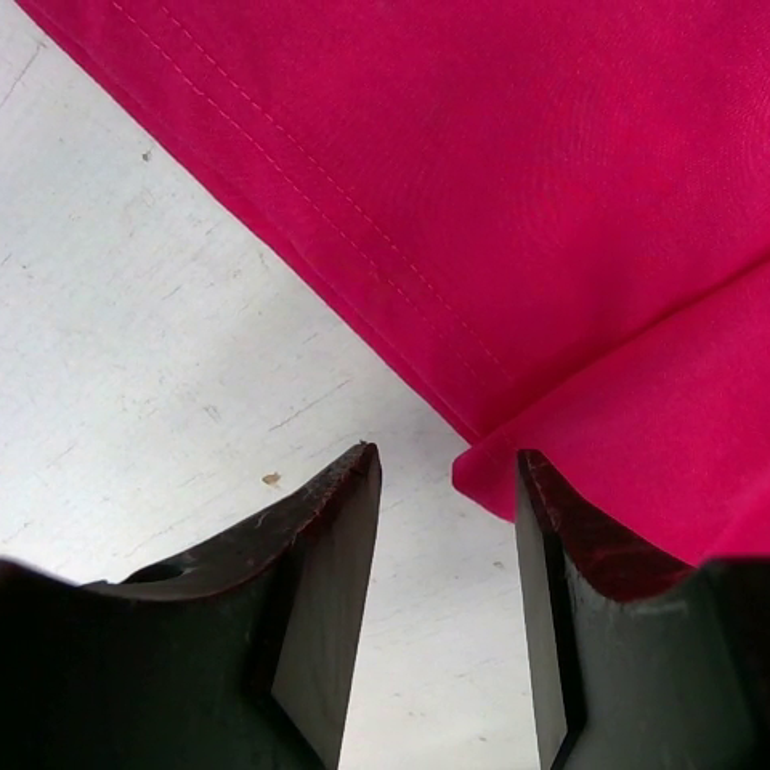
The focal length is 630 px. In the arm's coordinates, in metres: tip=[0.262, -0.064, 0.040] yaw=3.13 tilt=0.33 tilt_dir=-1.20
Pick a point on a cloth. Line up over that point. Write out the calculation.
Cloth: pixel (666, 241)
Going straight down, the gripper lands at: (462, 396)
Error right in the image ≈ 0.047 m
Error up in the image ≈ 0.047 m
Image right, in the arm's axes = (cos(yaw), sin(yaw)) = (cos(3.13), sin(3.13)) = (-1.000, 0.012)
Image up, in the arm's axes = (-sin(yaw), cos(yaw)) = (-0.012, -1.000)
Move = error right × image right + error up × image up = 0.047 × (-1.000, 0.012) + 0.047 × (-0.012, -1.000) = (-0.048, -0.046) m
Target = tip + move = (0.262, -0.064) + (-0.048, -0.046) = (0.214, -0.110) m
Length of the move = √((-0.048)² + (-0.046)²) = 0.066 m
Lined up already (within 0.02 m)? 0.066 ≥ 0.02, so no
